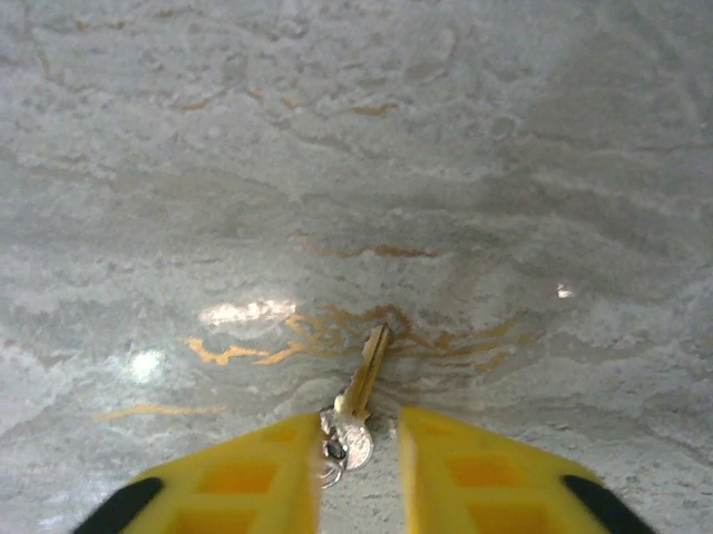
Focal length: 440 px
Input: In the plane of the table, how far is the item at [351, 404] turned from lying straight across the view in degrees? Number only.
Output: 77
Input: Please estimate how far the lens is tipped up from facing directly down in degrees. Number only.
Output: 21
